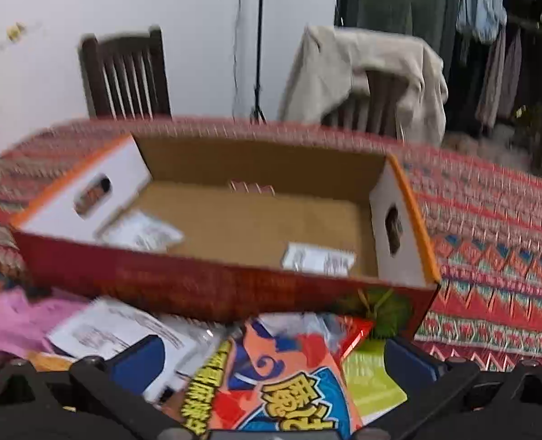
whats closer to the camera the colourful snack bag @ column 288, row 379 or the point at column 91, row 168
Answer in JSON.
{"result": "colourful snack bag @ column 288, row 379"}

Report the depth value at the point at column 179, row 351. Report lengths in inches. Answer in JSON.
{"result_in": 7.4}

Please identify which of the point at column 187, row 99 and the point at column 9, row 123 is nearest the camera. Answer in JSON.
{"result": "point at column 9, row 123"}

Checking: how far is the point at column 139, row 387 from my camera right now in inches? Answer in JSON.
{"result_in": 3.8}

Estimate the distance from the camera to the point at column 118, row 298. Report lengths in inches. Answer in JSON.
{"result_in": 9.1}

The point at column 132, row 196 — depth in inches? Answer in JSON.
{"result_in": 15.4}

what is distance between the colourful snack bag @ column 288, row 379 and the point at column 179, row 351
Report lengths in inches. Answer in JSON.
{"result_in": 3.4}

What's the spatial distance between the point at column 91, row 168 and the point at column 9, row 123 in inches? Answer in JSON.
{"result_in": 20.4}

